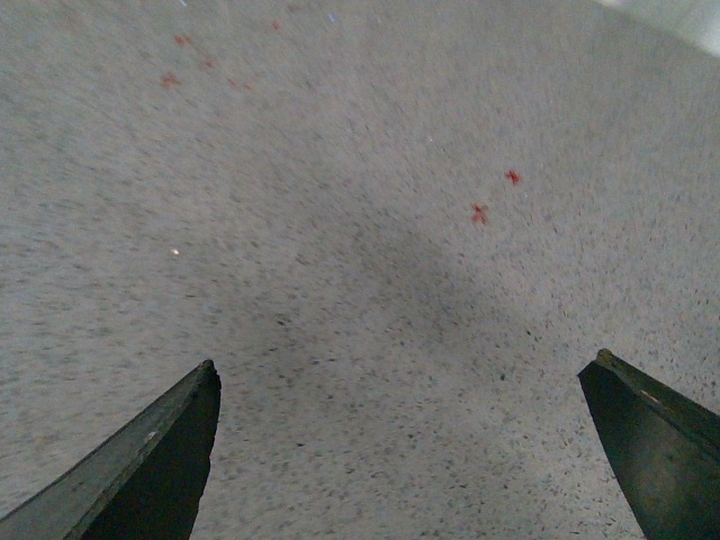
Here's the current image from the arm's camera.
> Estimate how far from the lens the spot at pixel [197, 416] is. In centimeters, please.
8.3 cm
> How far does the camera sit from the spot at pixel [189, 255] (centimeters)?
27.1 cm
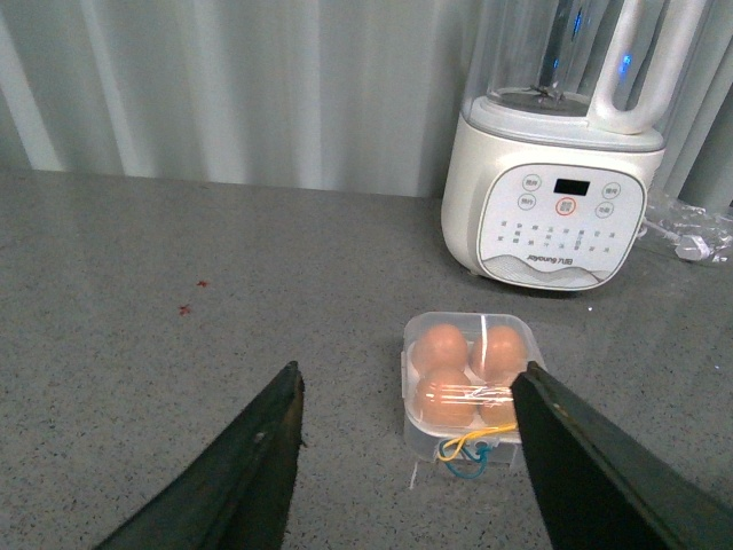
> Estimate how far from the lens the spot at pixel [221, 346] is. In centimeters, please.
40.5 cm
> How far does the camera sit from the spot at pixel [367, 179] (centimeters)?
71.0 cm
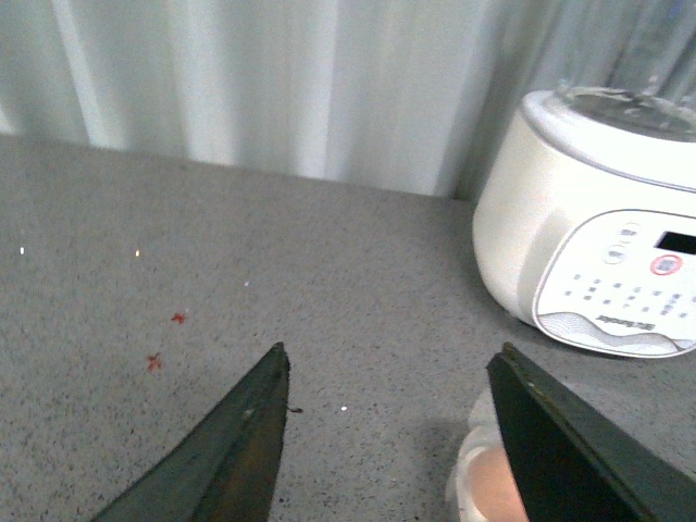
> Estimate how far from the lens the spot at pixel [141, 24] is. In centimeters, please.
50.1 cm
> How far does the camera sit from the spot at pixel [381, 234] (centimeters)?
52.9 cm
